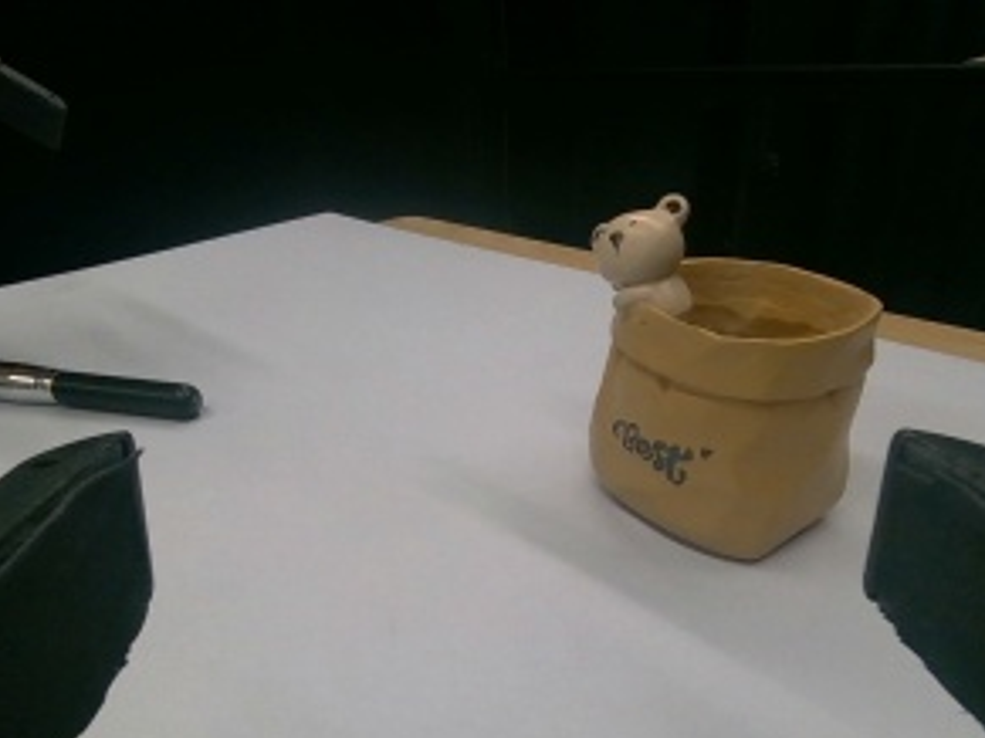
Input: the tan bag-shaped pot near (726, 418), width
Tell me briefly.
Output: It measures about 7.5cm.
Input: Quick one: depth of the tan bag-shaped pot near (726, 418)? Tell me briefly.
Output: It's 21.4cm away.
